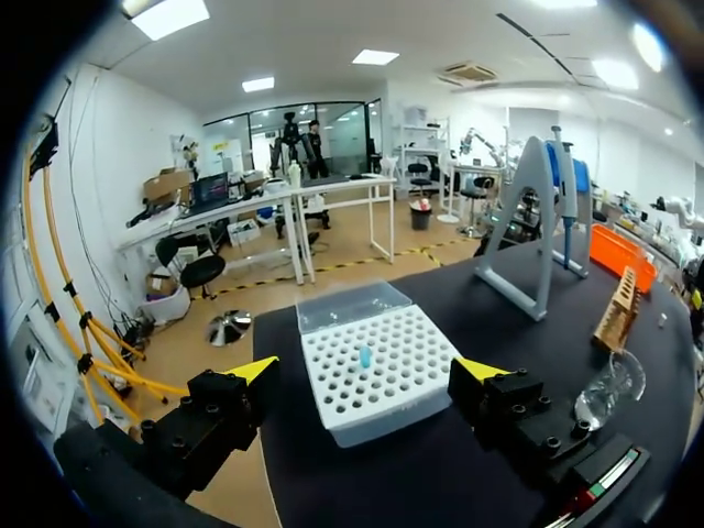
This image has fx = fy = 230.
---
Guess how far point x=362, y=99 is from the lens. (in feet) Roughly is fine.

Approximately 15 feet.

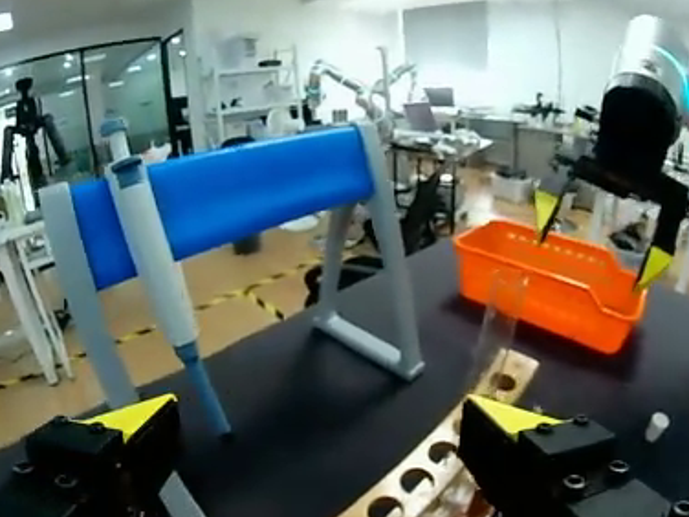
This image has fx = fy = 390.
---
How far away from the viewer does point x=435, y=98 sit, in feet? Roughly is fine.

Approximately 18 feet.

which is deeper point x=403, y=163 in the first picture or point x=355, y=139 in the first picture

Point x=355, y=139 in the first picture.

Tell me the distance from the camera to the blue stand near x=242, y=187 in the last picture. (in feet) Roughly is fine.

Approximately 1 foot.

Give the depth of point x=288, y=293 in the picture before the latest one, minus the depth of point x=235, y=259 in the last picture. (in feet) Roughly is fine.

-3 feet.

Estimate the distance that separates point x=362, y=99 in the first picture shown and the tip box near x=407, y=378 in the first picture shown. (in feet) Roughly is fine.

Approximately 21 feet.

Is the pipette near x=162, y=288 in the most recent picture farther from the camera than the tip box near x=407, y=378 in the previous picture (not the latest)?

Yes.

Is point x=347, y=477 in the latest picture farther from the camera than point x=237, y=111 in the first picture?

No.

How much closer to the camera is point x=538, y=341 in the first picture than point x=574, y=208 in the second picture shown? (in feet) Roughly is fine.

10 feet.

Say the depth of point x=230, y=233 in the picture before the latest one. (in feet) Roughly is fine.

Approximately 9 feet.

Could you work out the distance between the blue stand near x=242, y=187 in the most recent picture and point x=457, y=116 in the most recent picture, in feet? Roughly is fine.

Approximately 18 feet.

